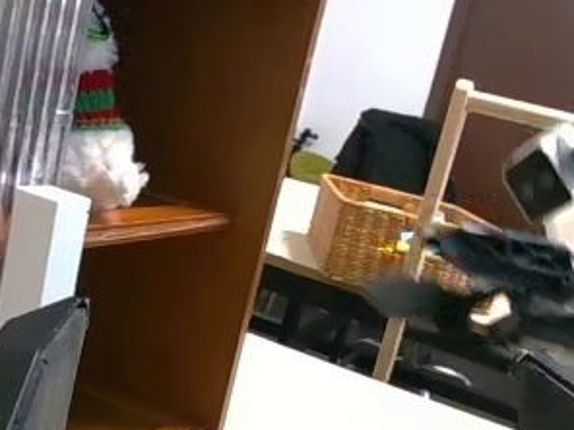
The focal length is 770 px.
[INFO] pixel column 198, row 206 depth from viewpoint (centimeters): 48
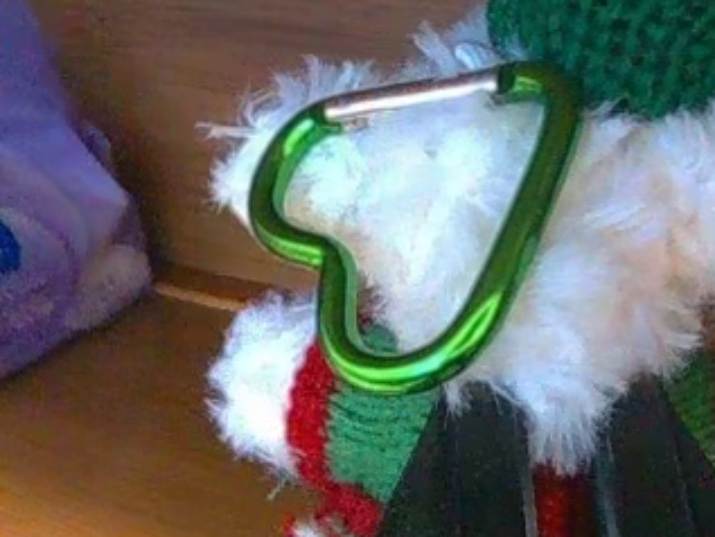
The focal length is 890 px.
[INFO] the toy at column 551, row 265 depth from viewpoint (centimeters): 9
